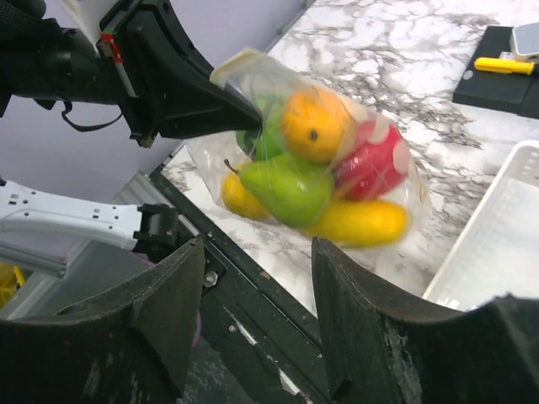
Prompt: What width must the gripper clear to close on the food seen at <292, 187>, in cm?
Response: roughly 6.5 centimetres

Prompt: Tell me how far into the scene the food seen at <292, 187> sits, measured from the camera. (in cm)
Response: roughly 27.9 centimetres

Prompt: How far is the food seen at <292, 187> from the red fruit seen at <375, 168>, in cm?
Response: roughly 6.8 centimetres

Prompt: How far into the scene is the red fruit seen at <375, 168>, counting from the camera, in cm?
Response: roughly 26.4 centimetres

